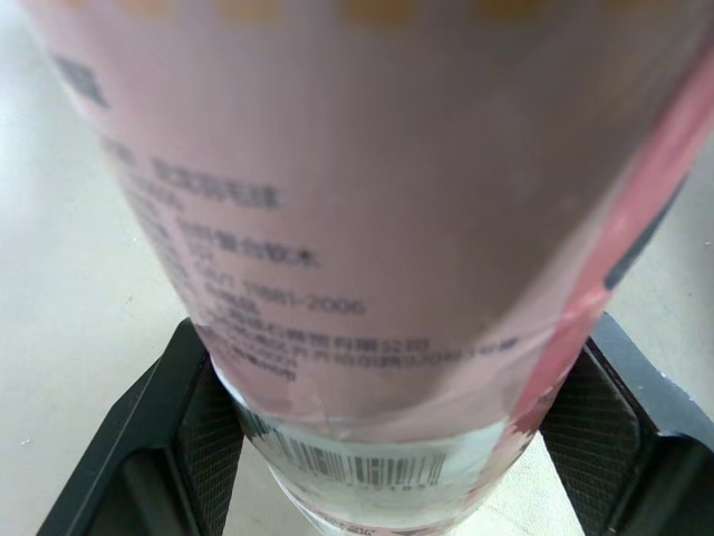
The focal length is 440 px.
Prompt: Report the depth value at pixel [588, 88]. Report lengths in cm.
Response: 3.6 cm.

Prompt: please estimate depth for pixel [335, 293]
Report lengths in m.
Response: 0.046 m.

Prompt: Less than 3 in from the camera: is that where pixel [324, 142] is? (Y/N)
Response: Y.

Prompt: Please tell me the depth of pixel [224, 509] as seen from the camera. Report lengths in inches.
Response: 2.8 in.

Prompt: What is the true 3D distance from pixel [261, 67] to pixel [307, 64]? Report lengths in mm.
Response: 4 mm.

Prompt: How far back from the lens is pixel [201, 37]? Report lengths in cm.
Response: 3.4 cm.

